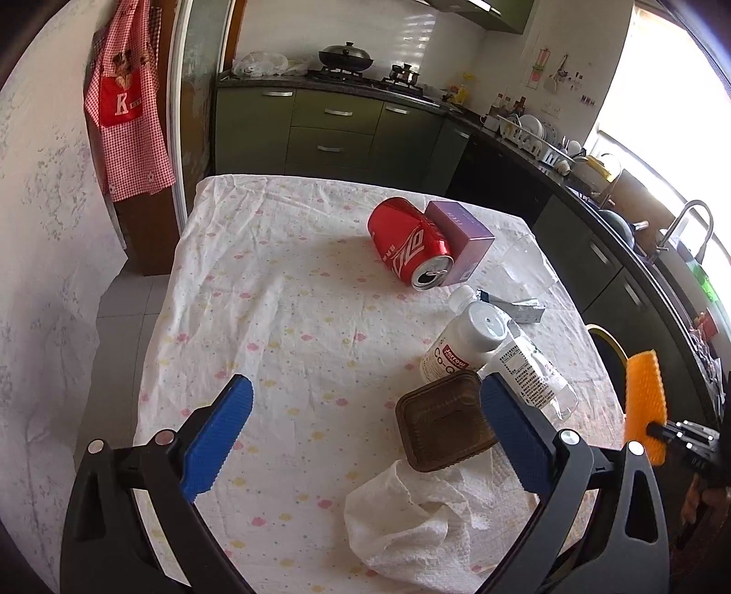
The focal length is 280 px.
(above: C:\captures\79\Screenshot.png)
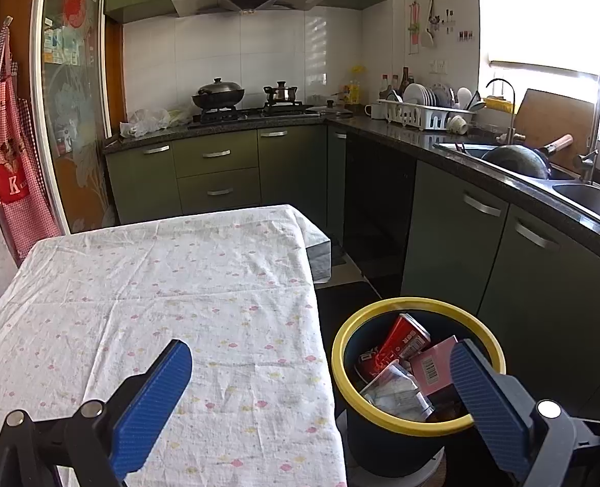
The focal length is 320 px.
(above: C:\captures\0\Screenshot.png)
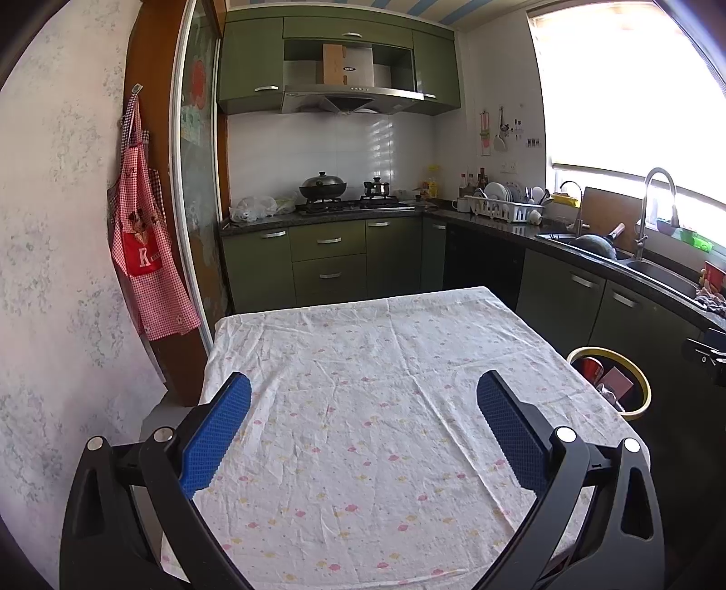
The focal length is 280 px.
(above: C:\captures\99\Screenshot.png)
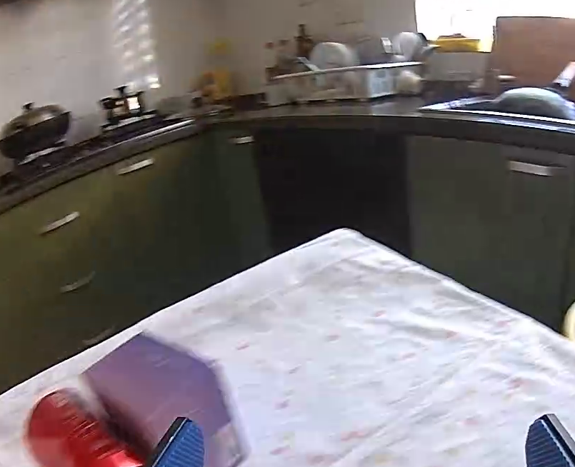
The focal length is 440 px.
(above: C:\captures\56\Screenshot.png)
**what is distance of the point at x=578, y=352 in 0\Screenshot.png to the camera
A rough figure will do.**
41cm.

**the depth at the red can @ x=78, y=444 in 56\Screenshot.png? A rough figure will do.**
20cm.

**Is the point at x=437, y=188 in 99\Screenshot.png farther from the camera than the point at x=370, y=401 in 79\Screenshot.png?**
Yes.

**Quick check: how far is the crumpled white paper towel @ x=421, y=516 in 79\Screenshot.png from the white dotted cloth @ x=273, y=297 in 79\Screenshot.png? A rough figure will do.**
23cm.

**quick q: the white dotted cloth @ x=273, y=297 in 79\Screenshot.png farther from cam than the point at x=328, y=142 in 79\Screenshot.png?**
No.

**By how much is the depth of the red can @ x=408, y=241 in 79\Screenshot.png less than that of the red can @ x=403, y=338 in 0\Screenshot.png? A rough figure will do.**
10cm.

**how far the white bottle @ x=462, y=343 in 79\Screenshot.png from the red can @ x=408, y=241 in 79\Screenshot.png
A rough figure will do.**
14cm.

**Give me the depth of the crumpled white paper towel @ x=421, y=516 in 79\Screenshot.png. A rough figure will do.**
15cm.

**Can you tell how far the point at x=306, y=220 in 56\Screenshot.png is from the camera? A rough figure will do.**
136cm.

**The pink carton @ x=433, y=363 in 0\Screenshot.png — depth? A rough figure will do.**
38cm.

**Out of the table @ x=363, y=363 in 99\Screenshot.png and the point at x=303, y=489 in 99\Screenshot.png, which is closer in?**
The point at x=303, y=489 in 99\Screenshot.png.

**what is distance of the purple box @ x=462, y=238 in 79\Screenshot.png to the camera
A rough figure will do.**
29cm.

